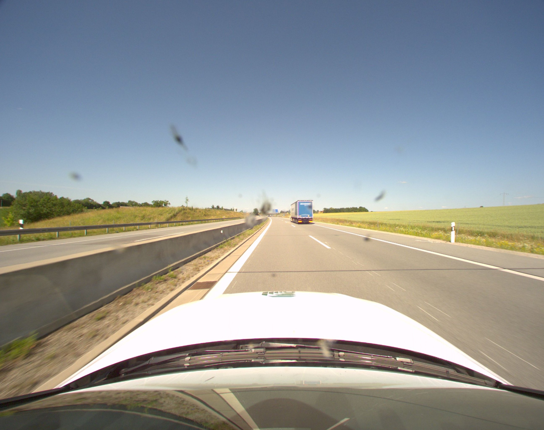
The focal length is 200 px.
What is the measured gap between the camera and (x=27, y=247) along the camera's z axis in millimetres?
9946

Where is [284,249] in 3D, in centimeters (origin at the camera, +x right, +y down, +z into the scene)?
(38, 157, 893)

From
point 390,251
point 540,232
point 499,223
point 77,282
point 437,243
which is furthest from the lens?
point 499,223

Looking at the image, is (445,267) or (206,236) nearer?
(445,267)

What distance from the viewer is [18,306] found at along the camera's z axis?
2.43 metres

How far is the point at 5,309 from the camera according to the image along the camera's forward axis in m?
2.30

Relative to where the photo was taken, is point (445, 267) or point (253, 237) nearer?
point (445, 267)

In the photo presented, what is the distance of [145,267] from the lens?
15.3ft

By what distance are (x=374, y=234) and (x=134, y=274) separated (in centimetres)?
1530

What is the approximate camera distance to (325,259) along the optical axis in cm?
691

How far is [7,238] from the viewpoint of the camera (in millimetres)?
12417

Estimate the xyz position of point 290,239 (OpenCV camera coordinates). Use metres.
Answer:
(0.96, 1.59, 12.96)

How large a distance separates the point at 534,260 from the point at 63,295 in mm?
11578

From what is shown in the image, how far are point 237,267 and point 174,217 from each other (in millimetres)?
43263

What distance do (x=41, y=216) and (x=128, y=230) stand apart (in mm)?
42578

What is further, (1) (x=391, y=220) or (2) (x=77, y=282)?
(1) (x=391, y=220)

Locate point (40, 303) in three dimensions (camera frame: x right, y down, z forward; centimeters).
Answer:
(-301, 114, 261)

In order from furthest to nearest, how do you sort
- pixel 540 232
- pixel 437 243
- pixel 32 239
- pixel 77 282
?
pixel 540 232 → pixel 32 239 → pixel 437 243 → pixel 77 282

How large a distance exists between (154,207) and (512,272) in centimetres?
5503

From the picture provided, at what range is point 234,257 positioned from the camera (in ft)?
25.1

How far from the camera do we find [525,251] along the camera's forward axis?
8.75 m

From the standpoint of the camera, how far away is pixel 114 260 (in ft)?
12.7

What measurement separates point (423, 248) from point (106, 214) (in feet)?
171
